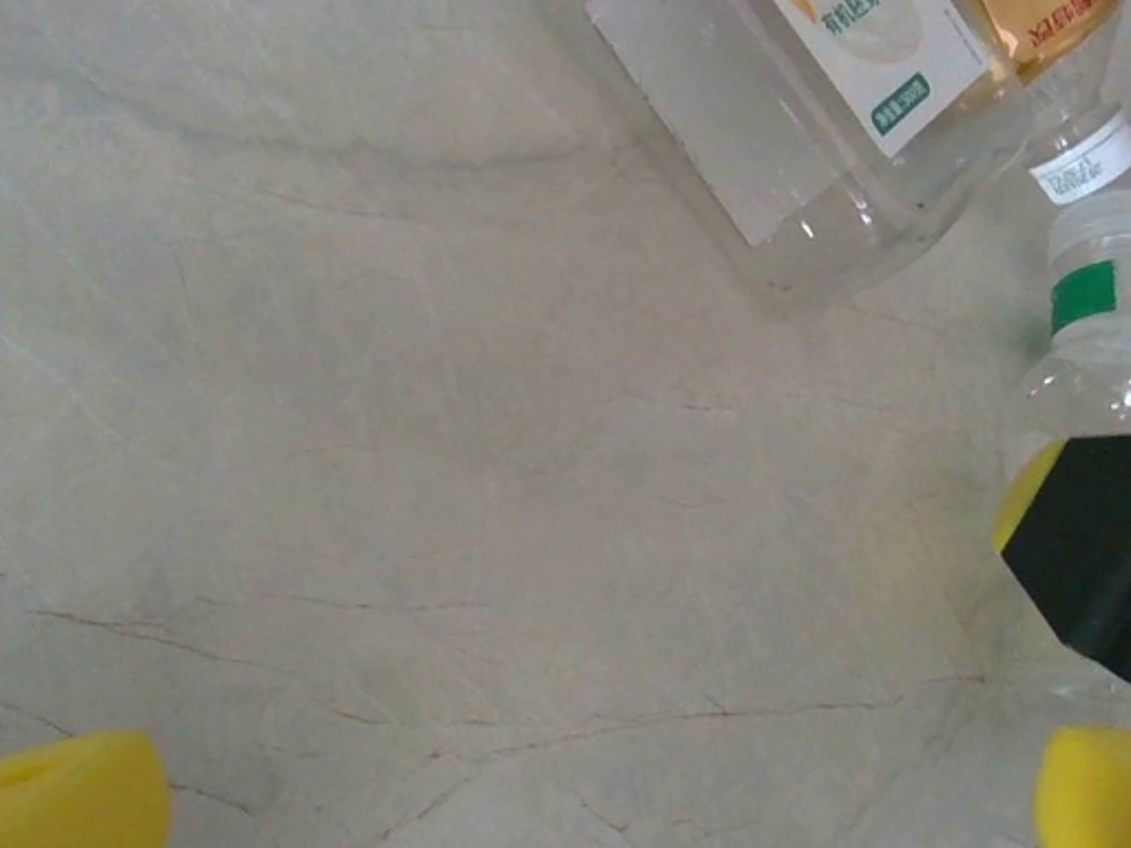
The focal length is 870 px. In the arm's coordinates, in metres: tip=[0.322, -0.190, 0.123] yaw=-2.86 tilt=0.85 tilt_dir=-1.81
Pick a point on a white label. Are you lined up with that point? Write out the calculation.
White label: at (1098, 158)
Spot straight below the gripper: (353, 728)
Error right in the image ~ 0.213 m
Error up in the image ~ 0.168 m
Image right, in the arm's axes = (cos(yaw), sin(yaw)) = (cos(-2.86), sin(-2.86)) = (-0.961, -0.278)
Image up, in the arm's axes = (-sin(yaw), cos(yaw)) = (0.278, -0.961)
Move = error right * image right + error up * image up = 0.213 * (-0.961, -0.278) + 0.168 * (0.278, -0.961) = (-0.158, -0.221) m
Goal = tip + move = (0.322, -0.190) + (-0.158, -0.221) = (0.164, -0.411) m
Length of the move = sqrt((-0.158)**2 + (-0.221)**2) = 0.272 m
Lined up (within 0.02 m)? 0.272 >= 0.02, so no
